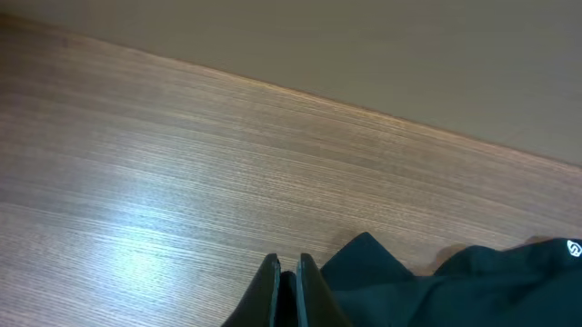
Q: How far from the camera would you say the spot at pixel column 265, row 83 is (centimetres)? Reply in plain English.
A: It's about 46 centimetres away.
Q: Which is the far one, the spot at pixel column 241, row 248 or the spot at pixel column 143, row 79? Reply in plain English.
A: I think the spot at pixel column 143, row 79.
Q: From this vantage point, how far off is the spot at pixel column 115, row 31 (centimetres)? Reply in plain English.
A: The depth is 44 centimetres.
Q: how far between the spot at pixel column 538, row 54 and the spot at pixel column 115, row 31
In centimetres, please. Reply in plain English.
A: ~55 centimetres
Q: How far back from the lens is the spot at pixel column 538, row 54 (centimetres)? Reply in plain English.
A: It's 31 centimetres away.
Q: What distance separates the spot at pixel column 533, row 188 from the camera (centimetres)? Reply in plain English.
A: It's 42 centimetres away.
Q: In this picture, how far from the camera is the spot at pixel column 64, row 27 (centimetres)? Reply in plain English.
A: About 47 centimetres from the camera.
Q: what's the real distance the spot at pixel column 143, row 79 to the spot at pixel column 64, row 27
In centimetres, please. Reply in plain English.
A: Roughly 17 centimetres.
